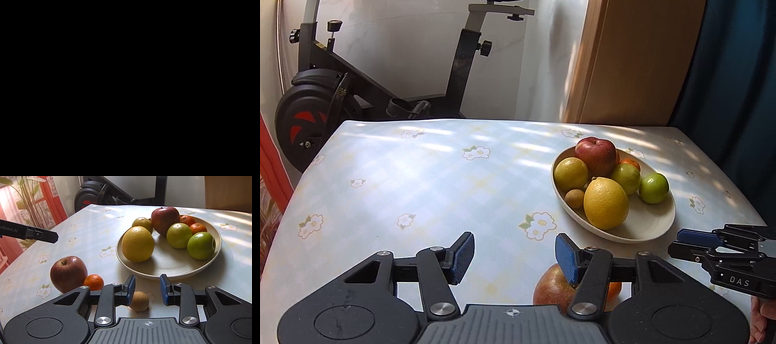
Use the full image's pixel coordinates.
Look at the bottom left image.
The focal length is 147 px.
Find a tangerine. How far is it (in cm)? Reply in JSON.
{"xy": [94, 281], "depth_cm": 20.4}
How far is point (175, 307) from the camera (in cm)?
18.1
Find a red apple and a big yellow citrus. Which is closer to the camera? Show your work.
Red apple: at (165, 220), depth: about 28.1 cm
Big yellow citrus: at (137, 244), depth: about 23.7 cm
Depths: 23.7 < 28.1
Answer: big yellow citrus
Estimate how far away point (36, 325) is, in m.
0.042
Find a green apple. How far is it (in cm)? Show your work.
Position in the image: (202, 245)
Opposite edges: (199, 232), (201, 260)
Apparent span = sqrt((201 - 199)^2 + (260 - 232)^2) = 28 px
True span: about 4.4 cm
Distance from the camera = focal length * true span / apparent span = 147 * 4.4 / 28 = 23.1 cm
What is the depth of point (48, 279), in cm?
26.3
